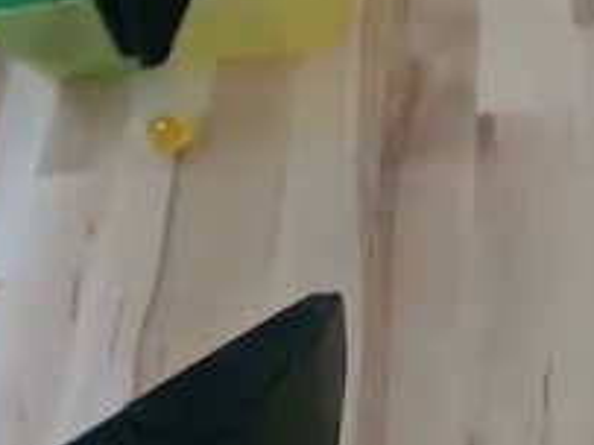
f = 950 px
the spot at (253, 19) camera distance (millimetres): 460
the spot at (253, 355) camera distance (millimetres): 89
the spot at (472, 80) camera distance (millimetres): 426
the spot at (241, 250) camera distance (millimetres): 432
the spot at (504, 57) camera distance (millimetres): 425
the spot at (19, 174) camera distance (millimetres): 496
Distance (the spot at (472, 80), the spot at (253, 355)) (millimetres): 356
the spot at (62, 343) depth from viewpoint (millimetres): 445
